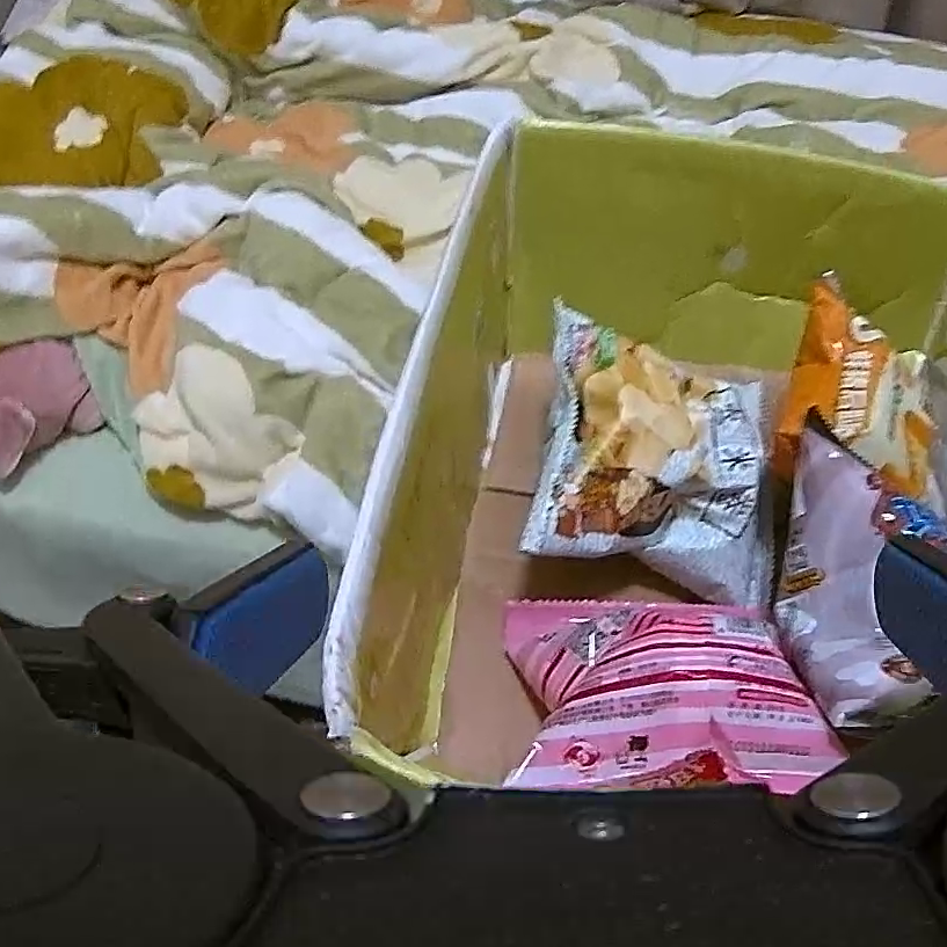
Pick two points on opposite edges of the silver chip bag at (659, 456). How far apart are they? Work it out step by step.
Actual size ≈ 8.9 cm
Opposite edges: (549, 440), (762, 472)
Apparent size = √((762 - 549)² + (472 - 440)²) = 215 px
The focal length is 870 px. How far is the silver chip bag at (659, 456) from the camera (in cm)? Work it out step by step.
Depth = focal length · actual size / apparent size = 870 · 8.9 / 215 = 36.0 cm
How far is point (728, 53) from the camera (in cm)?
116.0
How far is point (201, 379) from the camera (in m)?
0.638
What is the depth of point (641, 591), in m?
0.359
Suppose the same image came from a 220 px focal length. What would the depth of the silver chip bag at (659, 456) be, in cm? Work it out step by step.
Depth = focal length · actual size / apparent size = 220 · 8.9 / 215 = 9.1 cm
